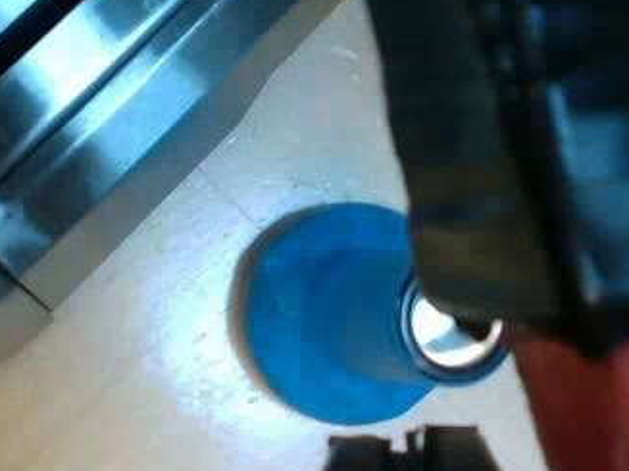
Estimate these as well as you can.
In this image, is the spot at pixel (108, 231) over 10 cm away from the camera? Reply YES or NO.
YES.

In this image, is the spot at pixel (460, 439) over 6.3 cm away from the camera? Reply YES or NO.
YES.

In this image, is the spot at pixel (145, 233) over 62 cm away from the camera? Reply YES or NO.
NO.

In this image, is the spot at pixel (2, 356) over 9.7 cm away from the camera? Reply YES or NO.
YES.

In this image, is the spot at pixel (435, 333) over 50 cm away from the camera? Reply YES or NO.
NO.

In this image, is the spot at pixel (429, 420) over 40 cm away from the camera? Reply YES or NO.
NO.

